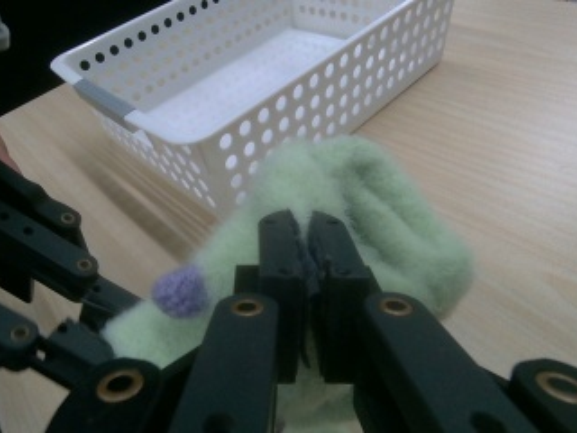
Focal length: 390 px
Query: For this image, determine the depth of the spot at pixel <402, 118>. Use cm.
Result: About 32.6 centimetres.
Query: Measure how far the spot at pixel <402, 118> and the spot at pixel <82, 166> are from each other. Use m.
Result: About 0.279 metres.
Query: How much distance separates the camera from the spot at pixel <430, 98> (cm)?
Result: About 34.0 centimetres.
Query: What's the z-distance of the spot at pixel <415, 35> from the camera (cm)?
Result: About 30.2 centimetres.
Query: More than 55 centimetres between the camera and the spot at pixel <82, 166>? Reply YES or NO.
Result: NO.
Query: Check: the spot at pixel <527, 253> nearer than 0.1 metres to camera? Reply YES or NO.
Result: NO.
